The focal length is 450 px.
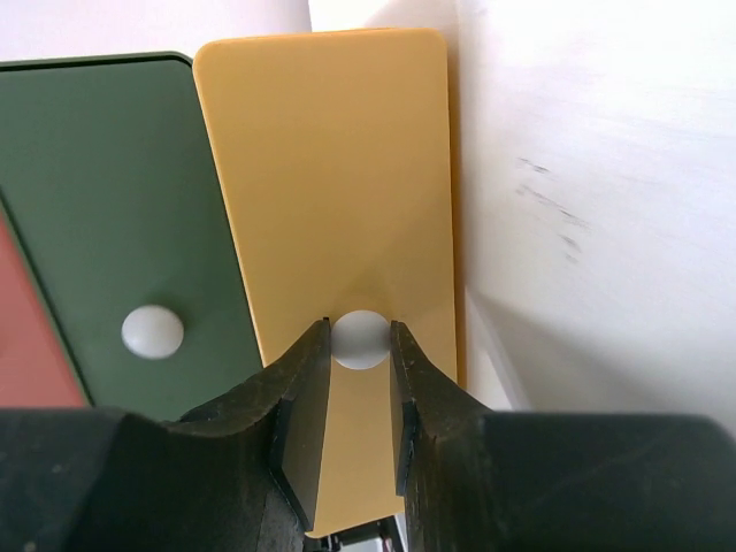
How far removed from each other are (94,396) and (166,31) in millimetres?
560

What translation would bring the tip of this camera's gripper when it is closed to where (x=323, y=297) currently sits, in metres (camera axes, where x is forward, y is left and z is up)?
(-0.005, 0.012, 0.011)

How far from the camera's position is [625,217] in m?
0.07

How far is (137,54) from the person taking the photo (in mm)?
139

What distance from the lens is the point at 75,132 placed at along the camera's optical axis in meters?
0.14

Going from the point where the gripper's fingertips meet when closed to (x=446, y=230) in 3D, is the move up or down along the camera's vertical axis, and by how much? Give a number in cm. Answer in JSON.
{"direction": "up", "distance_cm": 3.2}

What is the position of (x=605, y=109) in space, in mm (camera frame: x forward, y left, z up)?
(74, -37, 27)

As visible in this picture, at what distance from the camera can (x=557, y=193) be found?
0.300 ft

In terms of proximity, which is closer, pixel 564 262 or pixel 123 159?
pixel 564 262

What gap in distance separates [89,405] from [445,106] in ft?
0.57

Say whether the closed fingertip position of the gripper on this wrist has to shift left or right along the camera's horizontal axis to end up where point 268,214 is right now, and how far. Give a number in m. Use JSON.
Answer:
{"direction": "left", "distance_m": 0.026}

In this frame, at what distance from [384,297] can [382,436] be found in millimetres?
61

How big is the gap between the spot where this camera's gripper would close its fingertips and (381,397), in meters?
0.03

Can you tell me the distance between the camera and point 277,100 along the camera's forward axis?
0.12 m

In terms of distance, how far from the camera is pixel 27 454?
0.03m

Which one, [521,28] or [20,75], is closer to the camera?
[521,28]

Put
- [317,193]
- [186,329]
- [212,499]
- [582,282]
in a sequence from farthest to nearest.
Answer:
[186,329] > [317,193] > [582,282] > [212,499]

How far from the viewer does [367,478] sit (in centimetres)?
18.3

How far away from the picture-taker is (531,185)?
0.10 meters

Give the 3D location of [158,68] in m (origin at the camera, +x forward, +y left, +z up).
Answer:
(0.141, 0.069, 0.064)

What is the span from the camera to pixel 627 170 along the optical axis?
7.1 centimetres

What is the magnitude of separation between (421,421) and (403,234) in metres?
0.08

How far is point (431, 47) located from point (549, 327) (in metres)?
0.08

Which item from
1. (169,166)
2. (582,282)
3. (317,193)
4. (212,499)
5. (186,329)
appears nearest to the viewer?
(212,499)

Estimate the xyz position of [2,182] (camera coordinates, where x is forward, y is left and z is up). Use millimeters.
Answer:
(142, 120, 29)

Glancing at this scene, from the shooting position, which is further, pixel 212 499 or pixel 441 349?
pixel 441 349

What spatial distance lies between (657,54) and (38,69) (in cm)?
16.1
